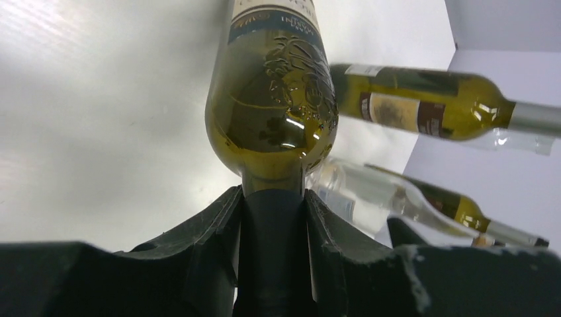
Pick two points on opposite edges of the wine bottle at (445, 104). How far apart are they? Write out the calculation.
Actual size ≈ 7.0 cm
Opposite edges: (442, 137), (448, 72)
Size in the image = √((448 - 442)² + (137 - 72)²) = 65 px
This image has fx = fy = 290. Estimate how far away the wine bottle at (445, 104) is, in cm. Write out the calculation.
Depth = focal length · actual size / size in the image = 290 · 7.0 / 65 = 31.2 cm
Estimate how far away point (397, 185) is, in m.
0.38
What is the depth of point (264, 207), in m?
0.12
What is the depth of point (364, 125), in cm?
52.8
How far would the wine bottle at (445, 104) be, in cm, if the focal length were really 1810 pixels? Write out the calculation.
Depth = focal length · actual size / size in the image = 1810 · 7.0 / 65 = 194.9 cm
